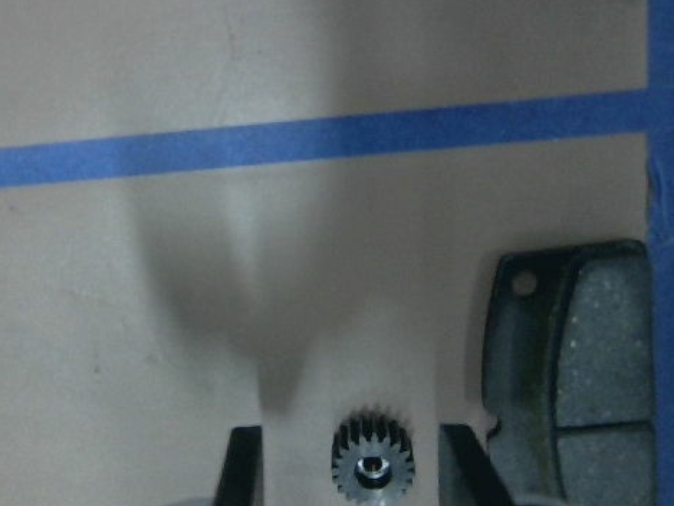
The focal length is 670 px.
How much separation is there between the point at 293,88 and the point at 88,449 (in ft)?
0.38

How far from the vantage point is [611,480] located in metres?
0.18

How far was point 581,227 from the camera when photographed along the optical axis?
16.8cm

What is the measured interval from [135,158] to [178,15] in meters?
0.04

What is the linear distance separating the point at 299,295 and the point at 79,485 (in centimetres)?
8.5

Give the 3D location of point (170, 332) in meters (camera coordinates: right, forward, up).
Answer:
(-0.044, 0.176, -0.021)

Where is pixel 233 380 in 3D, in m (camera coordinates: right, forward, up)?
(-0.028, 0.180, -0.034)

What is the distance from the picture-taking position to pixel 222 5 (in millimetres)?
153

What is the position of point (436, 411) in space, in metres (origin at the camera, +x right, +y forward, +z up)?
(0.026, 0.183, -0.043)

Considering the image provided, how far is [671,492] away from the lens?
189mm

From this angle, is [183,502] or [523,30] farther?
[183,502]

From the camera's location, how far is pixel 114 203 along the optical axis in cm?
16.6

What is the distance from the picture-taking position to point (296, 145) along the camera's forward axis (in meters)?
0.16

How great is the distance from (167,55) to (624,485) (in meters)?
0.16

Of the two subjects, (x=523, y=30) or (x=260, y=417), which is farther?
(x=260, y=417)

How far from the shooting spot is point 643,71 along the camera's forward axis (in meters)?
0.16

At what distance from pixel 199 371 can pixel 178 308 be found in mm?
19

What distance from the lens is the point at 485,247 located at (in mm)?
170

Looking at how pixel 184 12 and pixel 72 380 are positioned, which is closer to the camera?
pixel 184 12

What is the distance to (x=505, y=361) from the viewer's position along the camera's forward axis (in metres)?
0.17

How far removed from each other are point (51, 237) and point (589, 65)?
0.14 m
